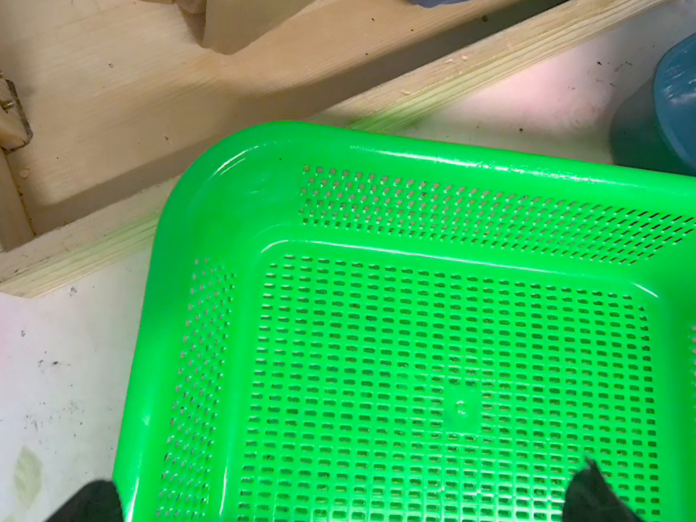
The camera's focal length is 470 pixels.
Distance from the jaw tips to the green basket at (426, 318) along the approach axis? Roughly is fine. 19cm
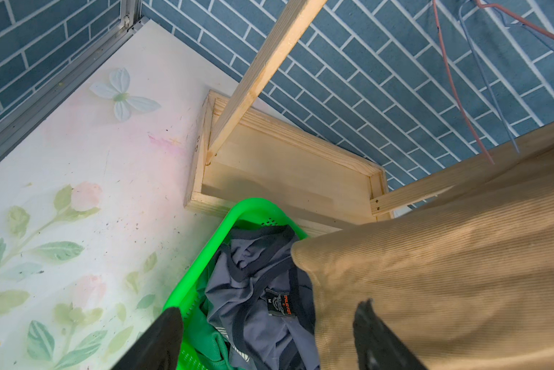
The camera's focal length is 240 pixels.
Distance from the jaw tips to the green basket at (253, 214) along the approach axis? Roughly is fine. 28cm
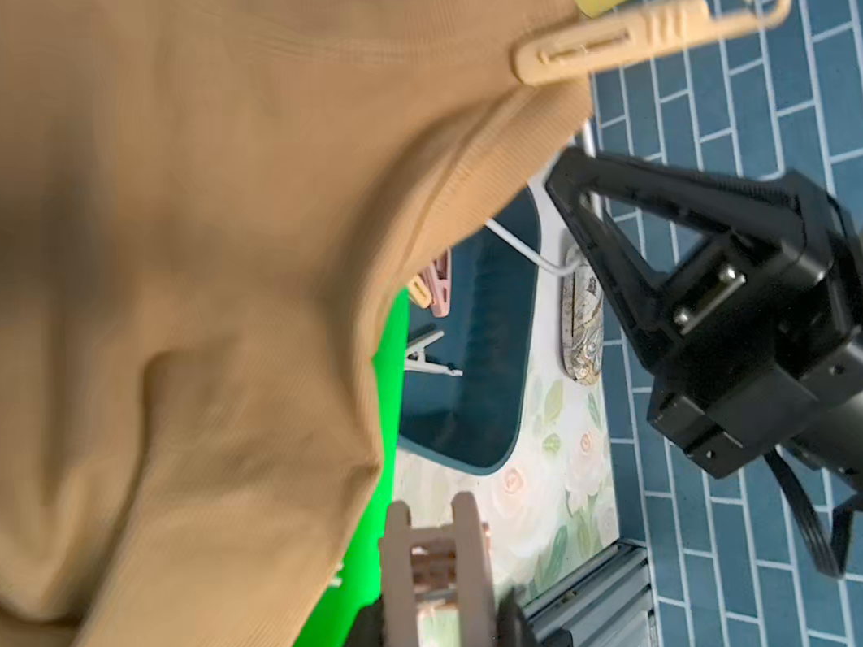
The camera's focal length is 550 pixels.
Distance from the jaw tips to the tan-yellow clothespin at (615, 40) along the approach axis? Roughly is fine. 11cm
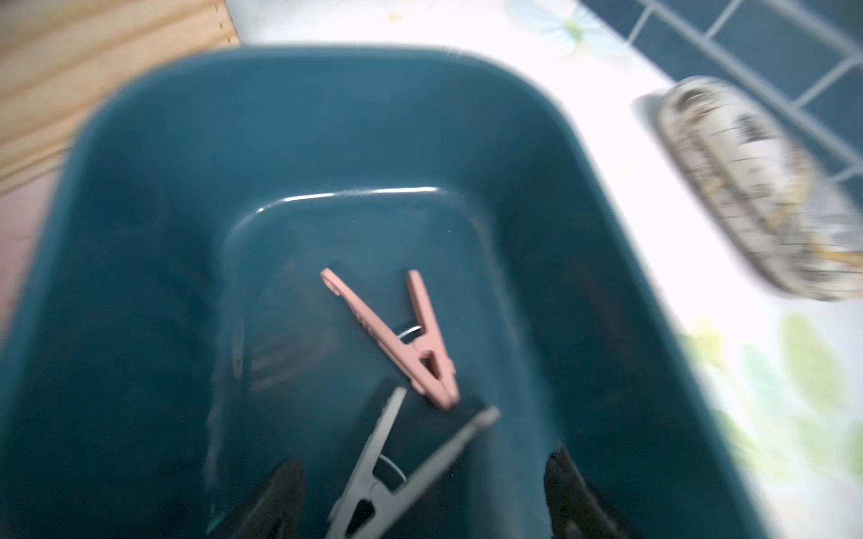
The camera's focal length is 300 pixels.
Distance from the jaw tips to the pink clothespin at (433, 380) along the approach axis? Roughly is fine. 3cm
